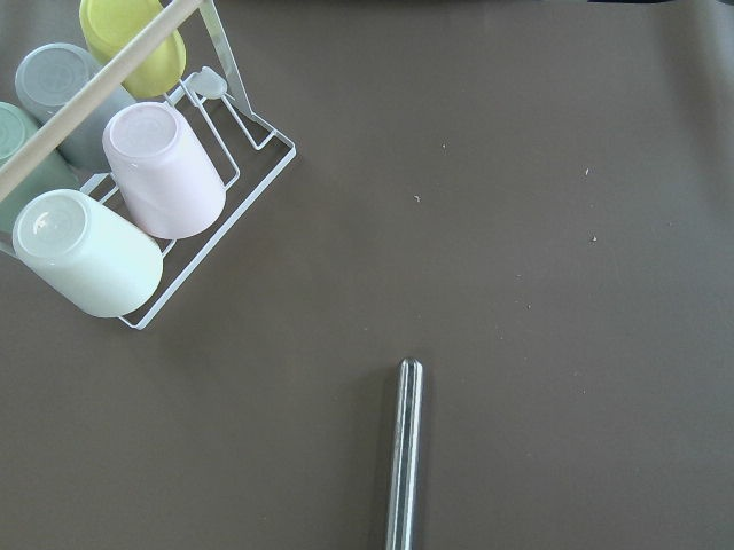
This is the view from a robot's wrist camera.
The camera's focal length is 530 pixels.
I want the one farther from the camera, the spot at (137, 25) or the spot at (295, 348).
The spot at (295, 348)
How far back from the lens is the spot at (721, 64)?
~57.2 centimetres
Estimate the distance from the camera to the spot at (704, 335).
~50.6 centimetres
